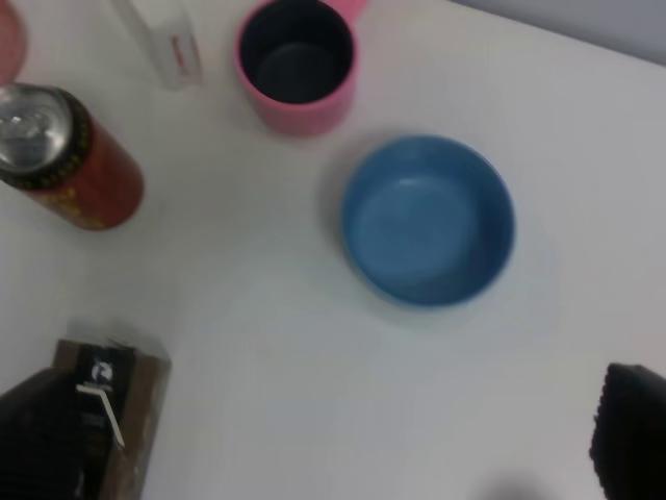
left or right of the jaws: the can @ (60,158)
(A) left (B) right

A

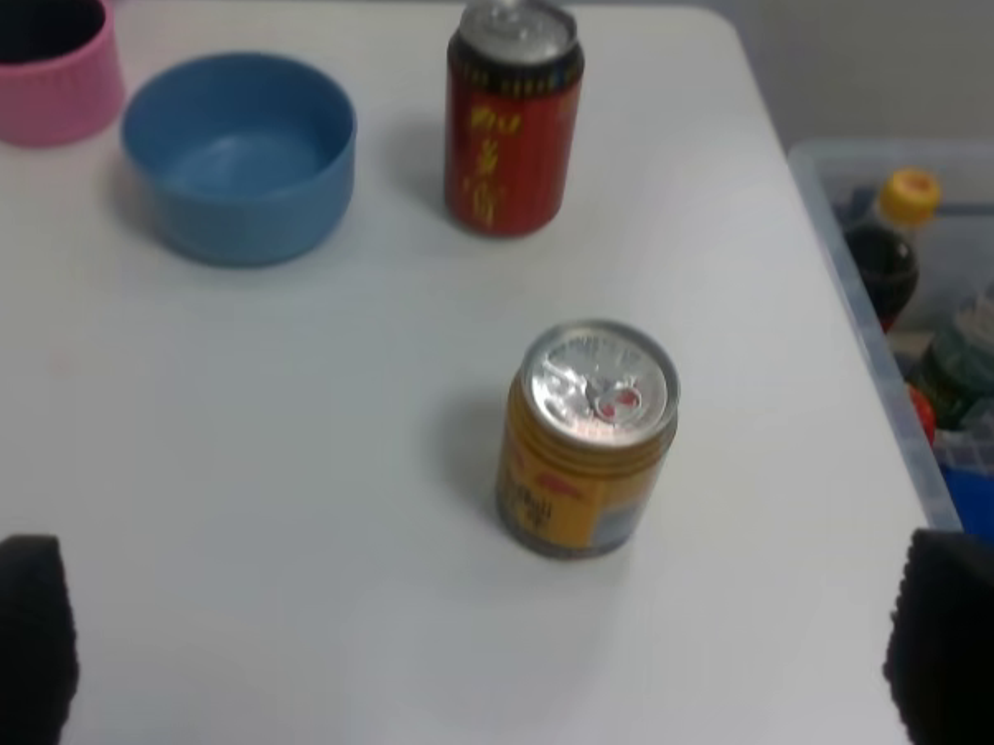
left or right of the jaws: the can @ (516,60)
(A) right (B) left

A

